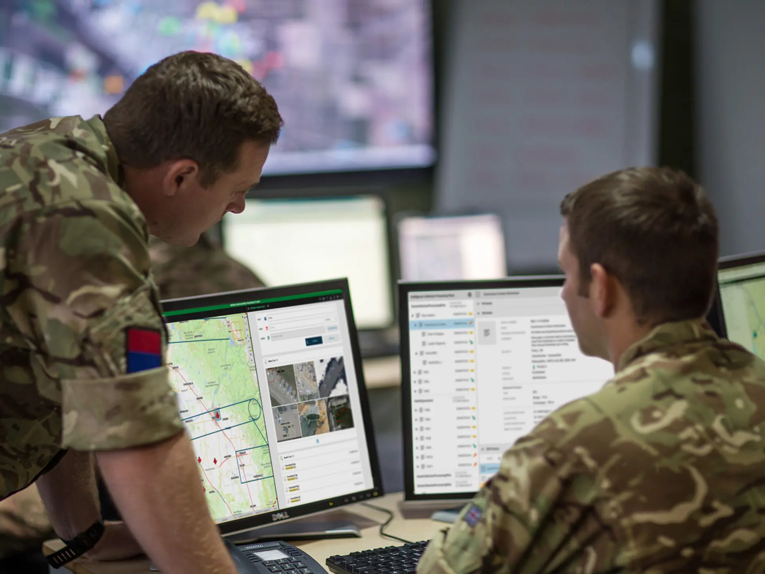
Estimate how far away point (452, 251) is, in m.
3.987
